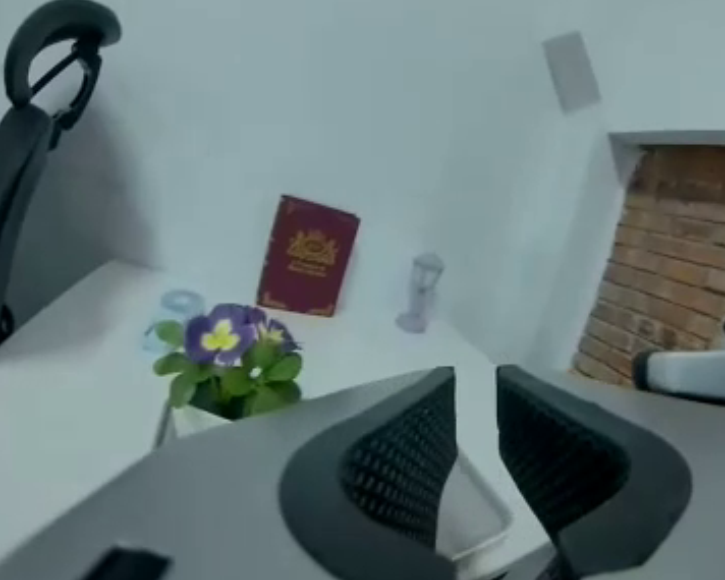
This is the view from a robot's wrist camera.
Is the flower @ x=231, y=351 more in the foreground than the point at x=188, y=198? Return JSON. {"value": true}
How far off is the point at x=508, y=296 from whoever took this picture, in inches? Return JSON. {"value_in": 33.0}
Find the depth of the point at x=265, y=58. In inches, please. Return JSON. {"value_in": 20.4}
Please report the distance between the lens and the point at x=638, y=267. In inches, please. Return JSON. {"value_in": 24.1}
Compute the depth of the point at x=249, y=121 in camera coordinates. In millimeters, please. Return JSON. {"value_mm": 561}
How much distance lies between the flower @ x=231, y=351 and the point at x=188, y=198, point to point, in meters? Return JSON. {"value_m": 0.483}
